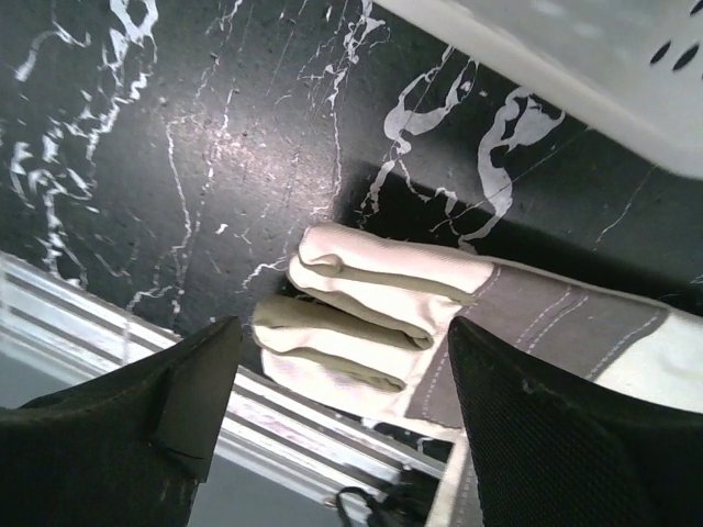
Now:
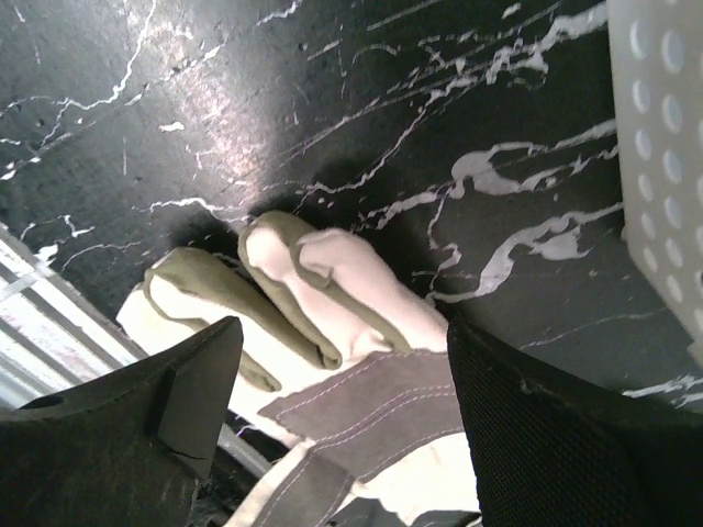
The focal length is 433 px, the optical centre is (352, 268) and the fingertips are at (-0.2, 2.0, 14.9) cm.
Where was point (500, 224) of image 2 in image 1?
[460, 146]
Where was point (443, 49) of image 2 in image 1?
[312, 70]
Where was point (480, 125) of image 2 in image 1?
[375, 92]
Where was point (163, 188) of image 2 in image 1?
[241, 269]
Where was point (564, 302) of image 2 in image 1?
[592, 172]
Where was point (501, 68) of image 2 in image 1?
[355, 47]
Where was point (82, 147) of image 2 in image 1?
[194, 270]
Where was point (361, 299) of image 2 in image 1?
[379, 269]
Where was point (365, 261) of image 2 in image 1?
[346, 236]
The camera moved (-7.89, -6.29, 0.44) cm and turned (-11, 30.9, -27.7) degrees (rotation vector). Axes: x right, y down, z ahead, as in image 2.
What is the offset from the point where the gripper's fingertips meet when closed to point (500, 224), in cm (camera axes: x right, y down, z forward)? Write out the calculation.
Match in image 1: (460, 146)
Lens distortion: small
Corrected for the turn = (460, 146) rotated by (11, -30.9, 27.7) degrees = (297, 67)
Parallax in x = 297 - 500 = -203 px
Pixels from centre = 297 - 352 = -55 px
Depth = (focal length · move right - pixels from centre · move ahead) / parallax = (433 · (-7.89) - (-55) · 0.44) / (-203) = (-3416.37 - (-24.2)) / (-203) = -3392.17 / (-203) = 16.7 cm
Right of the camera = (x - centre x) · depth / focal length = (500 - 352) · 16.7 / 433 = 5.7 cm
Down from the camera = (y - centre y) · depth / focal length = (224 - 268) · 16.7 / 433 = -1.7 cm
From the fingertips = (right, down, depth) - fingertips = (5.7, -1.7, 16.7) - (-0.2, 2.0, 14.9) = (5.9, -3.7, 1.8) cm
Is that point where the fingertips would close? no
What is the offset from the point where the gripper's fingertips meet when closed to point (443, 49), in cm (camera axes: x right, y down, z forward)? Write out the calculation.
Match in image 1: (312, 70)
Lens distortion: small
Corrected for the turn = (312, 70) rotated by (11, -30.9, 27.7) degrees = (188, -144)
Parallax in x = 188 - 443 = -255 px
Pixels from centre = 188 - 352 = -164 px
Depth = (focal length · move right - pixels from centre · move ahead) / parallax = (433 · (-7.89) - (-164) · 0.44) / (-255) = (-3416.37 - (-72.16)) / (-255) = -3344.21 / (-255) = 13.1 cm
Right of the camera = (x - centre x) · depth / focal length = (443 - 352) · 13.1 / 433 = 2.8 cm
Down from the camera = (y - centre y) · depth / focal length = (49 - 268) · 13.1 / 433 = -6.6 cm
From the fingertips = (right, down, depth) - fingertips = (2.8, -6.6, 13.1) - (-0.2, 2.0, 14.9) = (3.0, -8.6, -1.8) cm
Is that point where the fingertips would close? no
